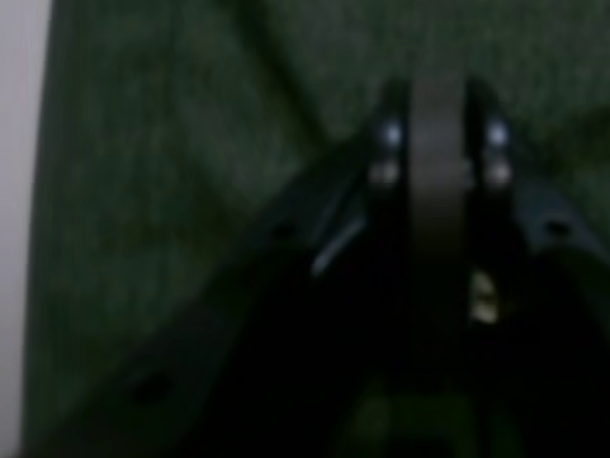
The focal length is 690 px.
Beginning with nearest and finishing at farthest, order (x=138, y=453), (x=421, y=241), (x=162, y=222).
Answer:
(x=138, y=453) → (x=421, y=241) → (x=162, y=222)

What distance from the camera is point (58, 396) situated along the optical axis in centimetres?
13.7

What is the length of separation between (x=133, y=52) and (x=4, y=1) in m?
0.031

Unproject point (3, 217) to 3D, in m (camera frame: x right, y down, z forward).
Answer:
(-0.056, -0.003, 0.145)

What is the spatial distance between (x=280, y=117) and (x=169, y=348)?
74 mm

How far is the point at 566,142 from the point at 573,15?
1.03 inches

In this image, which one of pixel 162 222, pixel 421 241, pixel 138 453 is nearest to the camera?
pixel 138 453

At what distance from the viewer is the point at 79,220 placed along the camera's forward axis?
0.464 feet

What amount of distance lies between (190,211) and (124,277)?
17 millimetres

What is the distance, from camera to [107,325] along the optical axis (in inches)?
5.39

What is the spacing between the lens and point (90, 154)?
0.468 ft

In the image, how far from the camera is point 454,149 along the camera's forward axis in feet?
0.321

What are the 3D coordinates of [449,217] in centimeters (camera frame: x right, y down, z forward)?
(2.1, -0.2, 9.6)

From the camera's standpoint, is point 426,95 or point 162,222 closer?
point 426,95

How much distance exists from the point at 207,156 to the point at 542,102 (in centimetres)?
6.5

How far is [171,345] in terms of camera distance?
0.073 meters

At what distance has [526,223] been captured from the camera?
8.5 cm

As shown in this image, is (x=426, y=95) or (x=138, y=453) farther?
(x=426, y=95)

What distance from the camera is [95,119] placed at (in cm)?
14.3

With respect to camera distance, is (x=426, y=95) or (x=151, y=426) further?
(x=426, y=95)

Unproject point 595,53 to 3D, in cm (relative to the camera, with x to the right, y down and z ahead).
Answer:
(5.6, -3.4, 12.3)

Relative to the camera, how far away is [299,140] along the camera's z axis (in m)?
0.137

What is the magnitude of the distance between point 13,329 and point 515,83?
10.5 centimetres
